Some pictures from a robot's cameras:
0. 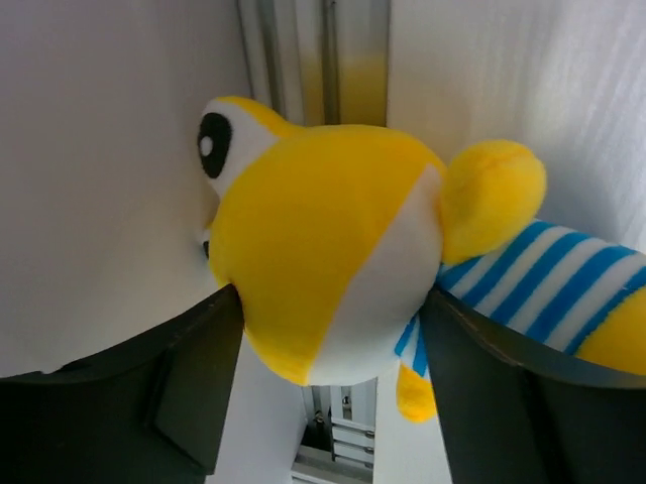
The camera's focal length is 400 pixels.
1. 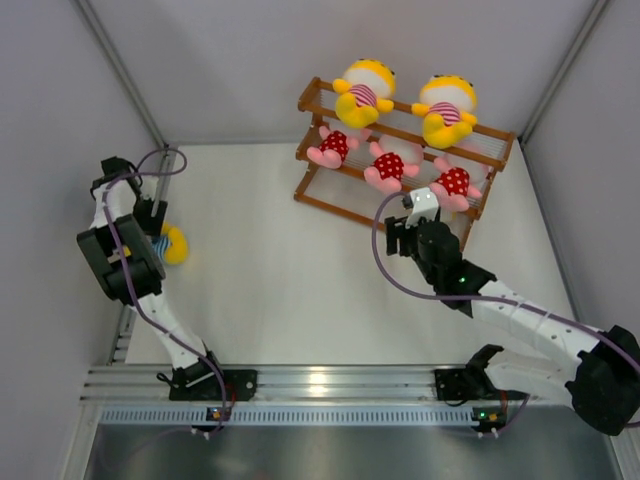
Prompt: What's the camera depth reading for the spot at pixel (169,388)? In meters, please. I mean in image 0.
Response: 0.083 meters

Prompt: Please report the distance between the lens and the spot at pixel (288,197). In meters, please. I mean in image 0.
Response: 0.123 meters

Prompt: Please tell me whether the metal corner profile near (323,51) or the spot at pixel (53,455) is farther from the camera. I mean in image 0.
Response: the metal corner profile near (323,51)

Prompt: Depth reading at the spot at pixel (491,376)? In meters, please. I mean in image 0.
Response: 0.080 meters

